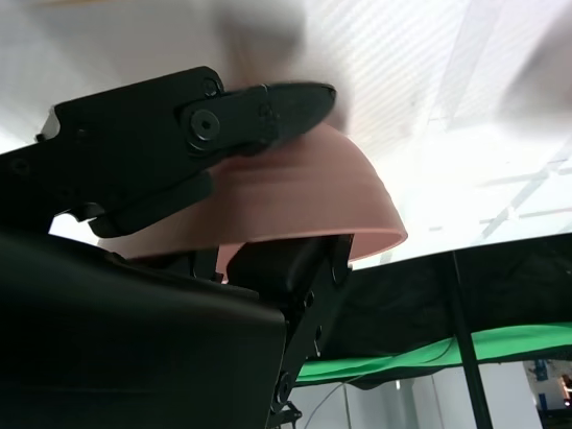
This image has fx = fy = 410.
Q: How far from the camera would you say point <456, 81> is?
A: 18.1 centimetres
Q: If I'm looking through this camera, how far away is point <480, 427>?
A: 68.2 centimetres
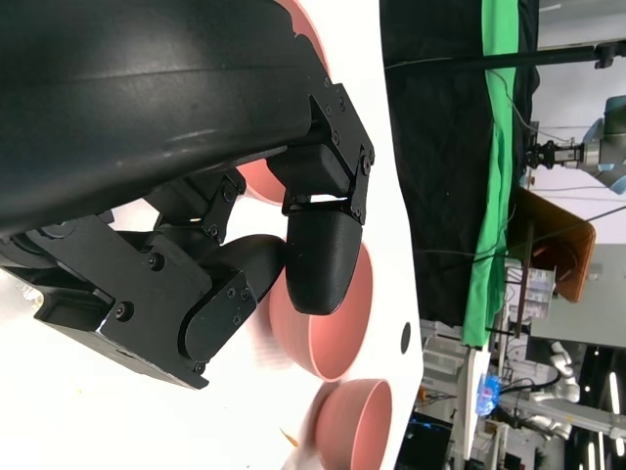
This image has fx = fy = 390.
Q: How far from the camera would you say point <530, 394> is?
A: 295.3 centimetres
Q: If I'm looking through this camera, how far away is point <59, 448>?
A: 18.0 centimetres
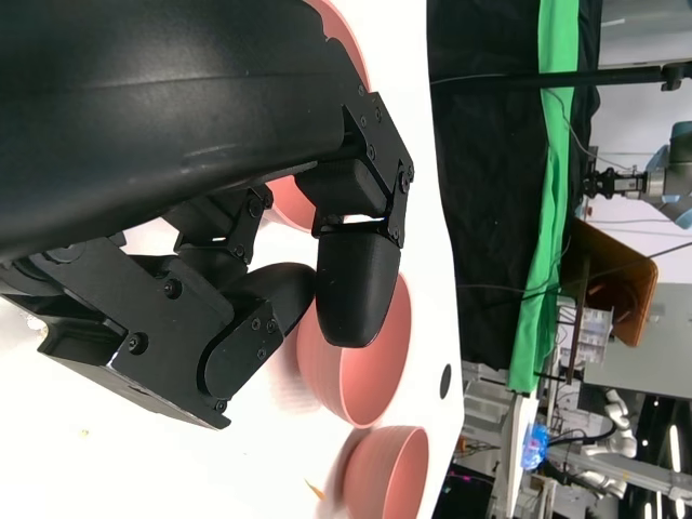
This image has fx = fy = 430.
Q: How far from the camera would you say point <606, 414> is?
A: 272.9 centimetres
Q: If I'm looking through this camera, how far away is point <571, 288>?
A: 113.2 centimetres
